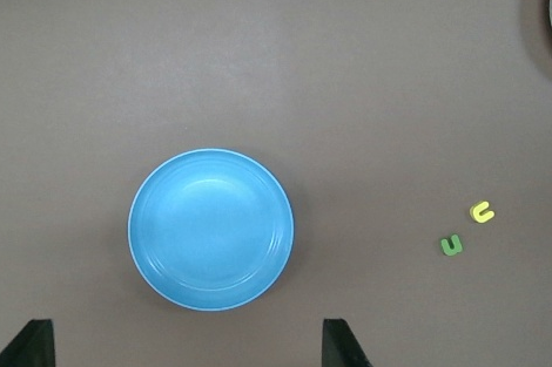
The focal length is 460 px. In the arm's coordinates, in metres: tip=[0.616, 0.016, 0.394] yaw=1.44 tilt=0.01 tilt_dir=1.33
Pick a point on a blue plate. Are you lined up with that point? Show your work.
Blue plate: pixel (210, 217)
Where the gripper would land: (208, 179)
Error right in the picture ≈ 0.002 m
Error up in the picture ≈ -0.047 m
Picture right, in the arm's axes = (cos(yaw), sin(yaw)) = (cos(1.44), sin(1.44)) = (0.130, 0.991)
Picture up, in the arm's axes = (-sin(yaw), cos(yaw)) = (-0.991, 0.130)
Move = error right * picture right + error up * picture up = 0.002 * (0.130, 0.991) + (-0.047) * (-0.991, 0.130) = (0.047, -0.004) m
Goal = tip + move = (0.616, 0.016) + (0.047, -0.004) = (0.663, 0.012) m
Length of the move = sqrt(0.047^2 + (-0.004)^2) = 0.047 m
Lined up (within 0.02 m)? 0.047 >= 0.02, so no
